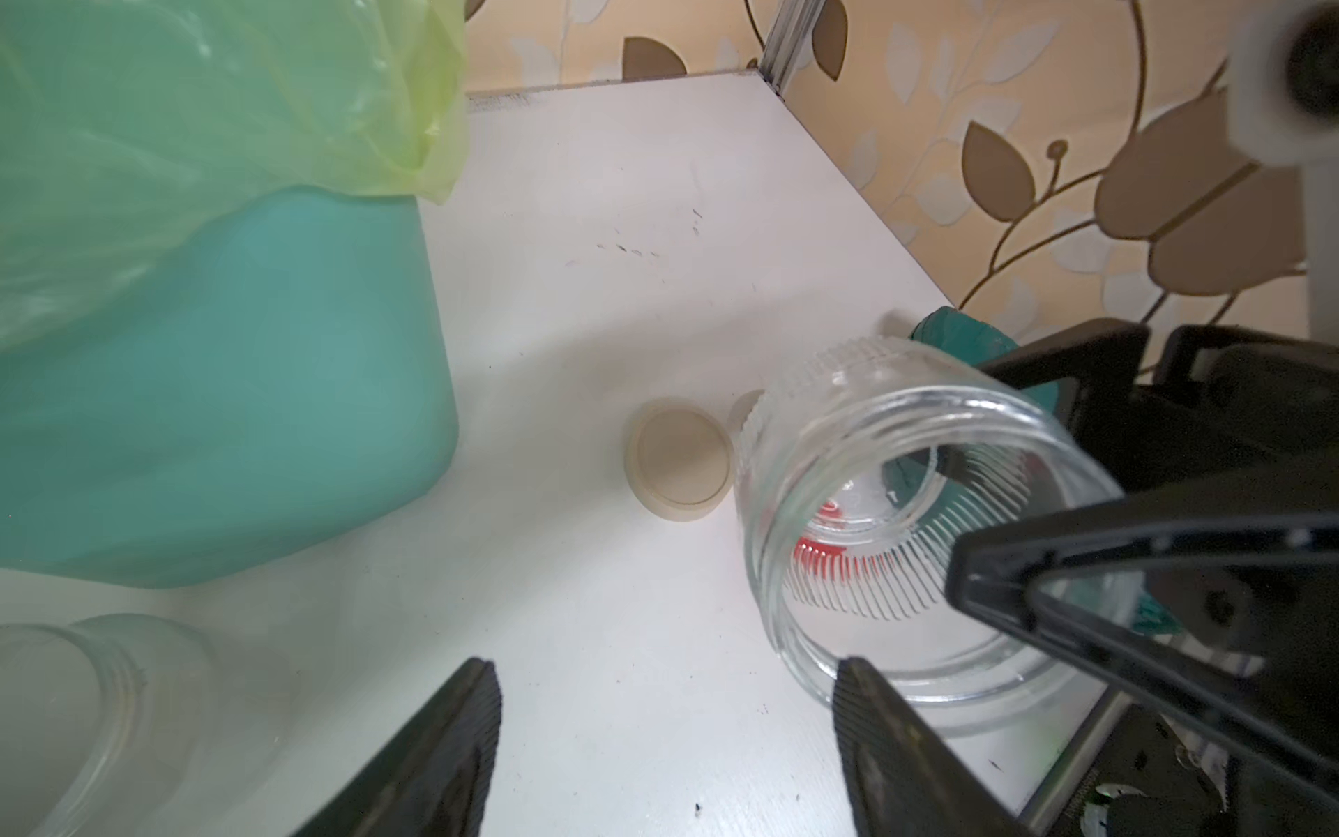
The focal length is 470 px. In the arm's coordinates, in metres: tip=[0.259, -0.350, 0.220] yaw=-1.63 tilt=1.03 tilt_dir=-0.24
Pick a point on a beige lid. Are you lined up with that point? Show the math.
Beige lid: at (681, 457)
Going straight down, the gripper lands at: (565, 701)
Gap right in the image ≈ 0.067 m
Gap up in the image ≈ 0.144 m
Image right, in the arm's axes = (cos(yaw), sin(yaw)) = (cos(-1.63), sin(-1.63)) = (-0.059, -0.998)
Image up, in the arm's axes = (-sin(yaw), cos(yaw)) = (0.998, -0.059)
Move = gap right × image right + gap up × image up = 0.067 × (-0.059, -0.998) + 0.144 × (0.998, -0.059) = (0.140, -0.075) m
New position = tip + move = (0.259, -0.350) + (0.140, -0.075) = (0.399, -0.425) m
Length of the move = √(0.140² + (-0.075)²) = 0.159 m
Lined up (within 0.02 m)? 0.159 ≥ 0.02, so no
